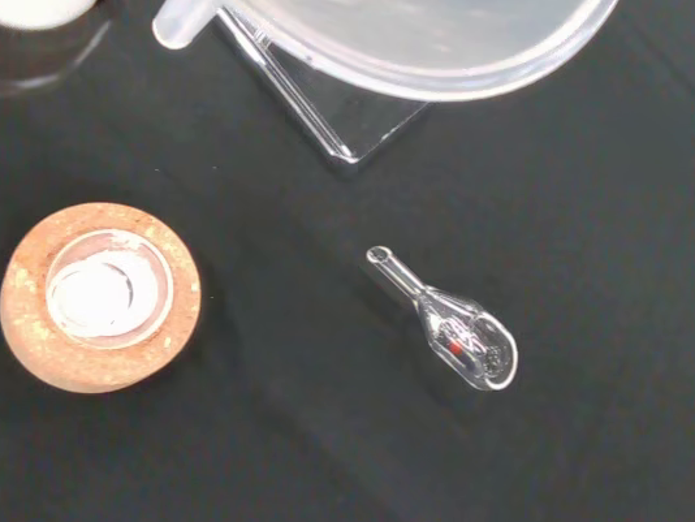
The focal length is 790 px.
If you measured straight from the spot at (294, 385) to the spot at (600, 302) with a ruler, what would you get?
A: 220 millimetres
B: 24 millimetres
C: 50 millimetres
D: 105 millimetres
A: 220 millimetres
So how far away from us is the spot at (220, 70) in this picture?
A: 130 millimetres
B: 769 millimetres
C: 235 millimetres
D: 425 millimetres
D: 425 millimetres
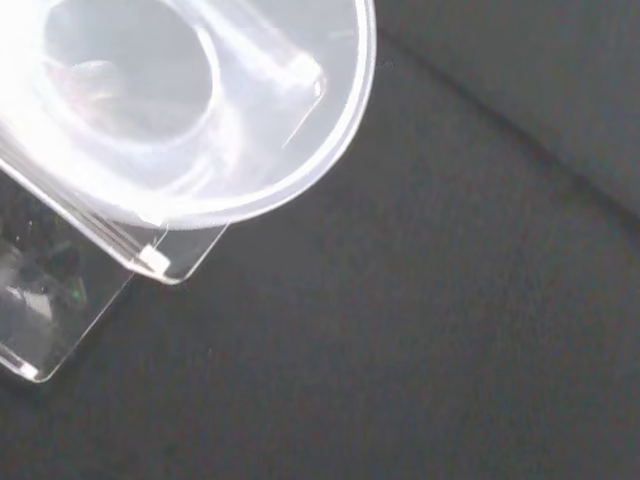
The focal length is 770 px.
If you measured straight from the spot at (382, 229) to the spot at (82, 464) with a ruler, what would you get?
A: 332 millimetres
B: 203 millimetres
B: 203 millimetres
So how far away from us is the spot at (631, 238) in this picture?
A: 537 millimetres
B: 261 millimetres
A: 537 millimetres
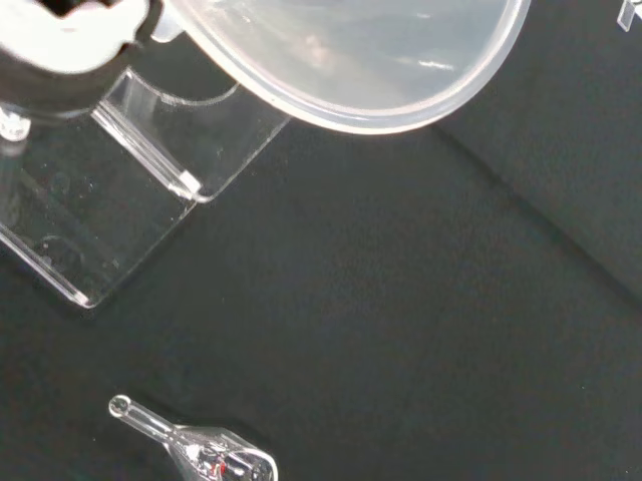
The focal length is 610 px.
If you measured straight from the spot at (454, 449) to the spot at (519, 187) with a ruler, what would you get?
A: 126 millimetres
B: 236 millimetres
B: 236 millimetres
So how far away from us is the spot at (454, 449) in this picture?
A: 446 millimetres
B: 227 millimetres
A: 446 millimetres
